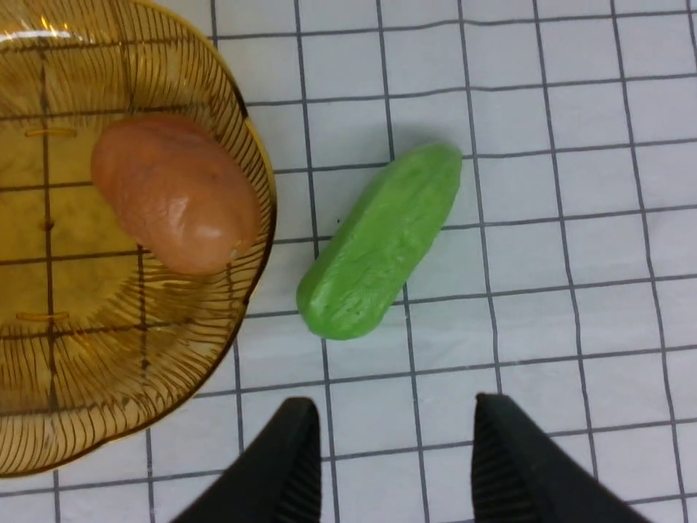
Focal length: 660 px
[request] The table seen at 526,261 closer than 0.6 metres to the lens?
[a] Yes [b] No
[reply] [a]
[request] Need depth of point 585,417 from the camera.
[a] 0.206 metres [b] 0.066 metres [c] 0.117 metres [d] 0.363 metres
[reply] [d]
[request] What's the depth of point 40,180 in this frame?
[a] 0.370 metres [b] 0.685 metres
[reply] [a]
[request] Depth reading at point 204,112?
[a] 1.250 metres [b] 0.674 metres [c] 0.364 metres [d] 2.317 metres
[reply] [c]
[request] What's the camera's distance to point 2,195?
[a] 0.091 metres [b] 0.369 metres [c] 0.046 metres [d] 0.184 metres
[reply] [b]
[request] Point 204,112 to the table seen at 526,261, how far?
[a] 0.099 metres [b] 0.198 metres
[reply] [b]
[request] Less than 0.2 metres between the lens and point 120,481?
[a] No [b] Yes
[reply] [a]
[request] Work out how far point 499,219 is from the camera's viewpoint.
[a] 0.260 metres [b] 0.377 metres
[reply] [b]
